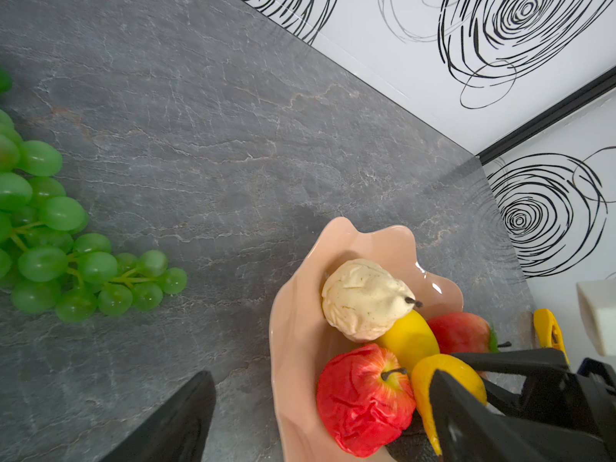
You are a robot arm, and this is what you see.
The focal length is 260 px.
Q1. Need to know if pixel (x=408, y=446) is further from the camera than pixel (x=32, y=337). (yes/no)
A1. yes

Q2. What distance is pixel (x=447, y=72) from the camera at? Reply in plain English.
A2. Seen from the camera, pixel (x=447, y=72) lies at a depth of 0.555 m.

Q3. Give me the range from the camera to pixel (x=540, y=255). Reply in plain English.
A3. The distance between the lens and pixel (x=540, y=255) is 0.625 m.

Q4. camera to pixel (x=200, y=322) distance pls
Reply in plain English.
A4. Relative to the camera, pixel (x=200, y=322) sits at a depth of 0.208 m.

